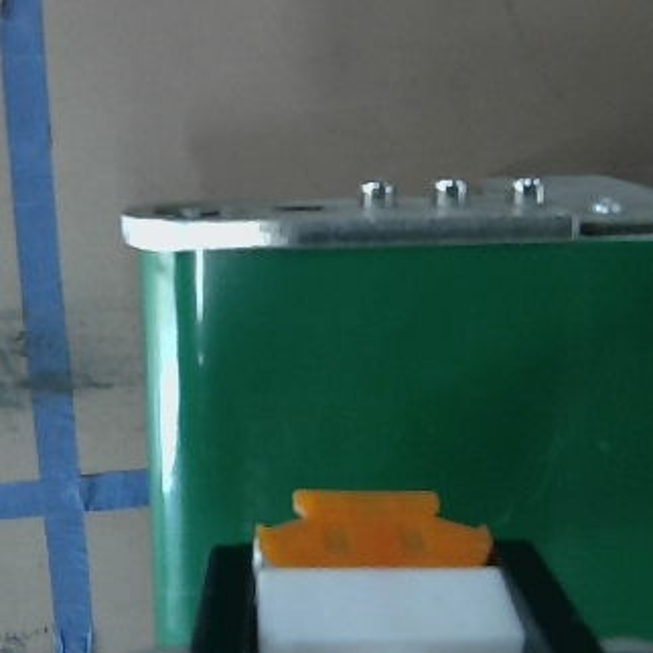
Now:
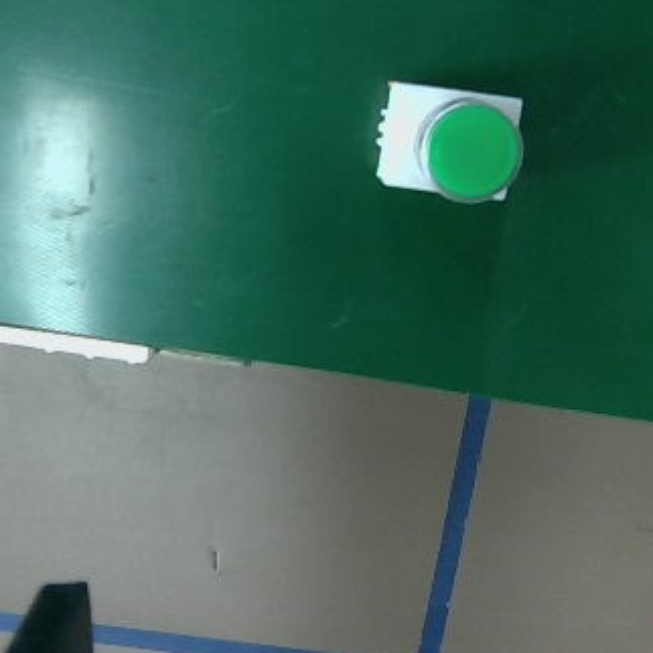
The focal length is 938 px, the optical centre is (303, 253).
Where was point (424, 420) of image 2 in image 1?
out of view
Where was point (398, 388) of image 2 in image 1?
out of view
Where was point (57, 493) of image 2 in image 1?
out of view
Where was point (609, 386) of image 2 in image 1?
out of view
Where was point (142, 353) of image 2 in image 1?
out of view
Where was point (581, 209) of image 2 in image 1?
out of view
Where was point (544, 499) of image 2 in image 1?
out of view
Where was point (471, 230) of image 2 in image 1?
out of view
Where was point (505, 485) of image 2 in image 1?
out of view
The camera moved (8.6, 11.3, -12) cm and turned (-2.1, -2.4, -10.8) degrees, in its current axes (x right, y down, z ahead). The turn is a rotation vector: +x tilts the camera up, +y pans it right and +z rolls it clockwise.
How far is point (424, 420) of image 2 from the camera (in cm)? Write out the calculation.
Match in image 1: out of view, so can't triangulate
Depth by eye ≈ 40.9 cm
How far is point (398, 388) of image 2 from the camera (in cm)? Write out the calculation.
Match in image 1: out of view, so can't triangulate
Depth by eye ≈ 40.5 cm
